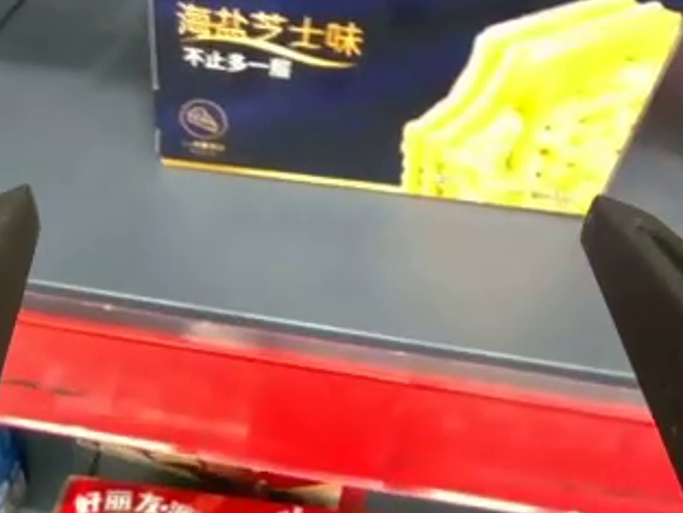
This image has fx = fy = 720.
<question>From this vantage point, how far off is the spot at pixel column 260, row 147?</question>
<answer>~263 millimetres</answer>
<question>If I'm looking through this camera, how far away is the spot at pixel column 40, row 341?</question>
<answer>~219 millimetres</answer>
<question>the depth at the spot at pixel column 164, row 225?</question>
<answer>~248 millimetres</answer>
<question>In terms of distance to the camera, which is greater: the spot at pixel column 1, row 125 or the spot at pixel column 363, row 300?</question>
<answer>The spot at pixel column 1, row 125</answer>
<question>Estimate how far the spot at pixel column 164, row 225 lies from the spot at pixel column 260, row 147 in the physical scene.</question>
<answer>~46 millimetres</answer>
